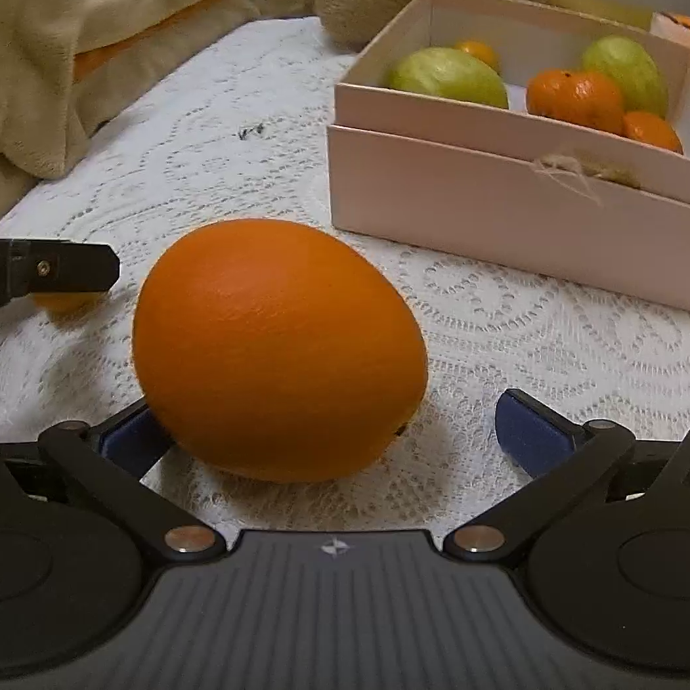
1. Hey, how wide's the big orange?
1) 7 cm 2) 1 cm 3) 4 cm 4) 2 cm
1)
2. which is deeper the big orange or the pink box
1) the pink box 2) the big orange
1)
3. Work out how far the pink box at [558, 191] is from the big orange at [279, 348].
1) 20 cm 2) 12 cm
2)
